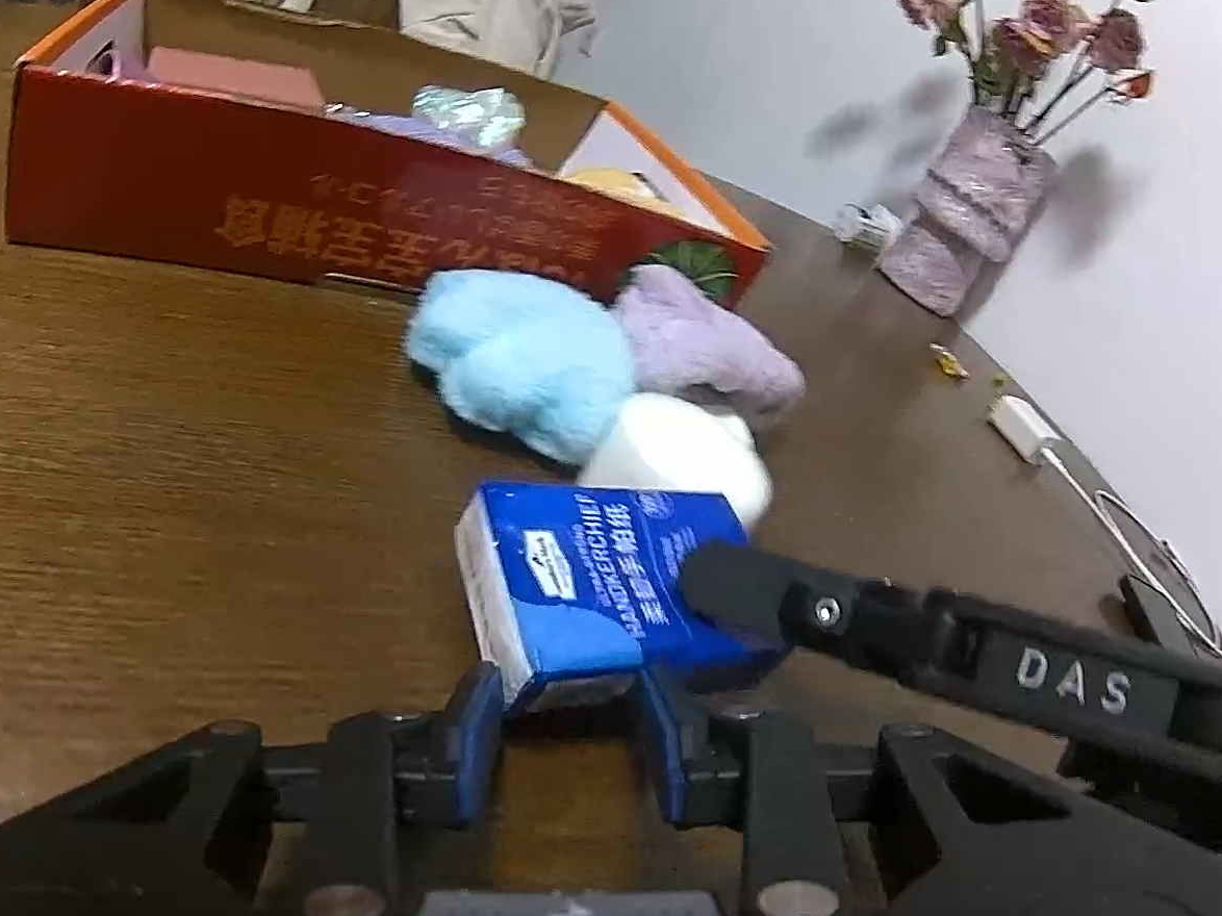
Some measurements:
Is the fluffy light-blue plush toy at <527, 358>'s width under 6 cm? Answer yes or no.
No
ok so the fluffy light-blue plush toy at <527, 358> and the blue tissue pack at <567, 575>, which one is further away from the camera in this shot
It would be the fluffy light-blue plush toy.
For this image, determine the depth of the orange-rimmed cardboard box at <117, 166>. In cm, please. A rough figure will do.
The depth is 22 cm.
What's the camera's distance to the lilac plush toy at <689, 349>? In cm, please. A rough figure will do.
Looks like 29 cm.
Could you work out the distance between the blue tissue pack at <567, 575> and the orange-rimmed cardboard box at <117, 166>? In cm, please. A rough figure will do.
approx 21 cm
